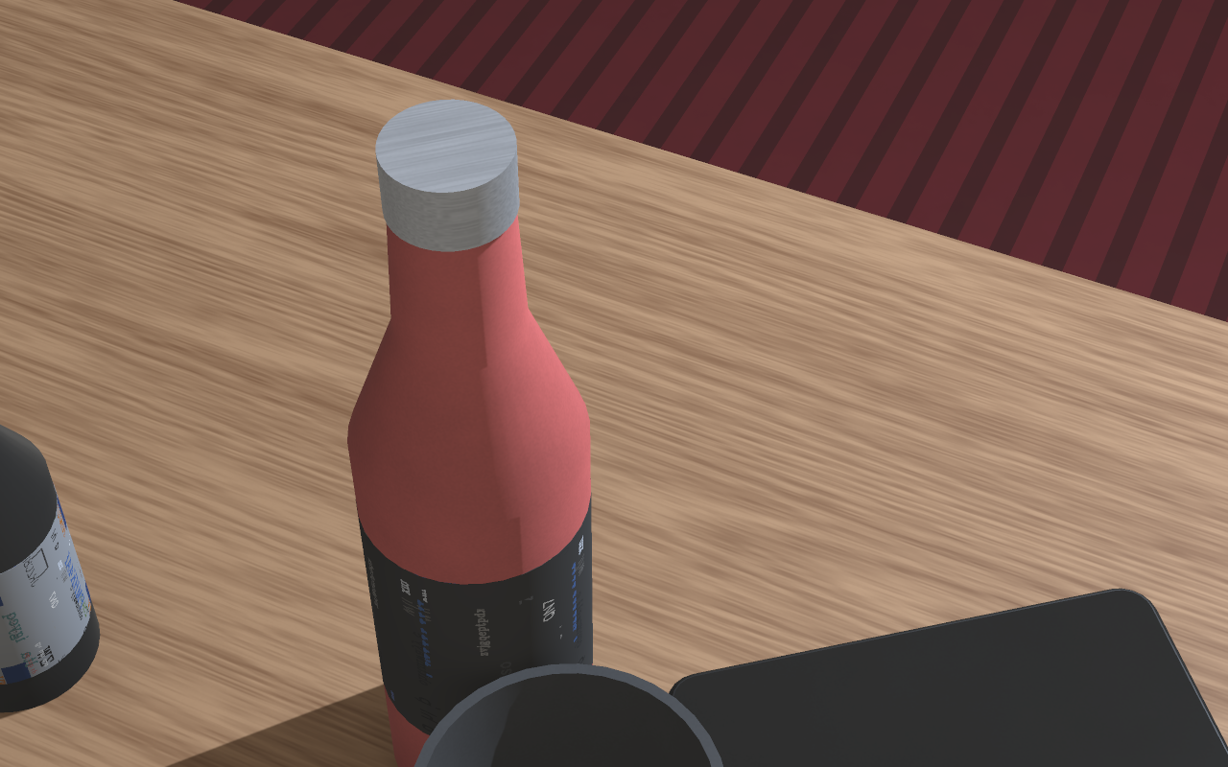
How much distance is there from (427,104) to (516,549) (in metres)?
0.114

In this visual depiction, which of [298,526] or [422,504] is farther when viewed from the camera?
[298,526]

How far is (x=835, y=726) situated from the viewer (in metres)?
0.586

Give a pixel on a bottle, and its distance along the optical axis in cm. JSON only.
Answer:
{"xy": [465, 435], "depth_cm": 46.0}

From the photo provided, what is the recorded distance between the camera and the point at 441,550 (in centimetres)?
47.9

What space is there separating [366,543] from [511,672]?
53 millimetres

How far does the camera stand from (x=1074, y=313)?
0.711 metres

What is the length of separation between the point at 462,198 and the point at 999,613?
0.894 ft

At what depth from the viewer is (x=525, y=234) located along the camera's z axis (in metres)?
0.738

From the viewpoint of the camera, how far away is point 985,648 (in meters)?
0.604

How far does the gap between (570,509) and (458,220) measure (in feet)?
0.322

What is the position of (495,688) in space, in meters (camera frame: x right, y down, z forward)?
(-0.031, 0.079, 0.514)

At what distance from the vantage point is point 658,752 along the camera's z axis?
1.717ft

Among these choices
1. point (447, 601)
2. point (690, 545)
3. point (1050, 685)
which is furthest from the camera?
point (690, 545)

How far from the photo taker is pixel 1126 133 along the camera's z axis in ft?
6.926

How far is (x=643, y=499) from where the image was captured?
654mm

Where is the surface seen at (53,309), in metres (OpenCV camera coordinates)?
(-0.201, -0.027, 0.712)

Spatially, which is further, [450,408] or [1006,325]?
[1006,325]
